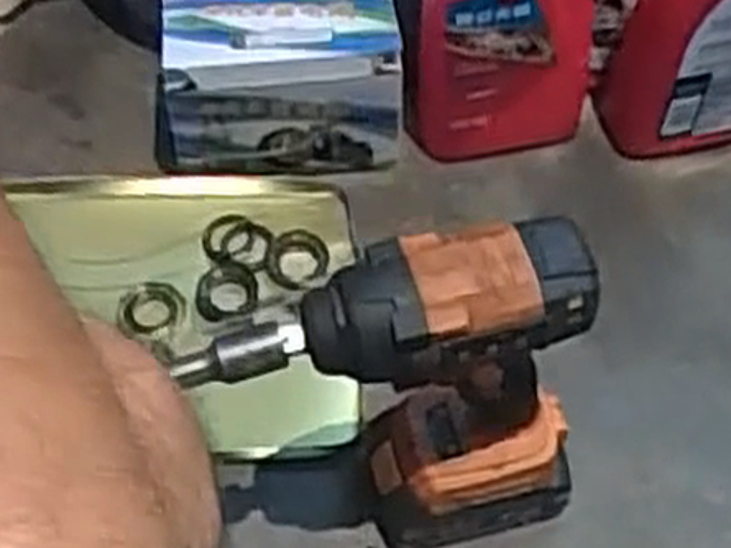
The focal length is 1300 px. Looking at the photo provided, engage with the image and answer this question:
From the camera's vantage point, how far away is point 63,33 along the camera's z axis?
100.6 centimetres

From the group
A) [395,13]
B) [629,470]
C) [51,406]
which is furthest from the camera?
[395,13]

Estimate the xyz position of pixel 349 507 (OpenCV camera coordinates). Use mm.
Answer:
(-10, 145, 805)

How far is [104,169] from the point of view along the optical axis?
94.9 cm

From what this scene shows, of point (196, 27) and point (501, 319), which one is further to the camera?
point (196, 27)

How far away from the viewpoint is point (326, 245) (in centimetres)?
89.3

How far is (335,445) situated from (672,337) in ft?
0.759

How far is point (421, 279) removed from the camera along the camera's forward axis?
0.595 metres

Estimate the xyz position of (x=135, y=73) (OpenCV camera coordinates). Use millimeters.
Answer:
(-169, -148, 946)

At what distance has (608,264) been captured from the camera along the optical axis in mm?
870

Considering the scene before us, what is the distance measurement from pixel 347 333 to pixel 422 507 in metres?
0.196

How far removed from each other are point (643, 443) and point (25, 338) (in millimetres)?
612

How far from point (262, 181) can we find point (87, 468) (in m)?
0.695

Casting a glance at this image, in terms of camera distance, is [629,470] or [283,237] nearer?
[629,470]

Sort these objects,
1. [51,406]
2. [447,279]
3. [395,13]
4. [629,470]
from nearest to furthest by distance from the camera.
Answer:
[51,406] → [447,279] → [629,470] → [395,13]

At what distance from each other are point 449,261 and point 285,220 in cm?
32.5

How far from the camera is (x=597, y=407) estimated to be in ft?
2.684

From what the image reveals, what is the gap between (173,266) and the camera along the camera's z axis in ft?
2.952

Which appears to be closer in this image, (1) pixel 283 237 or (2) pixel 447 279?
(2) pixel 447 279

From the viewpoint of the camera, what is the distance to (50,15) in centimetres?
103.8

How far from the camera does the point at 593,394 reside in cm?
82.0

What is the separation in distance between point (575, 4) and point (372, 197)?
8.33 inches

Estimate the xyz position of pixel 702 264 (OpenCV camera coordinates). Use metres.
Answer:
(0.228, -0.006, 0.885)
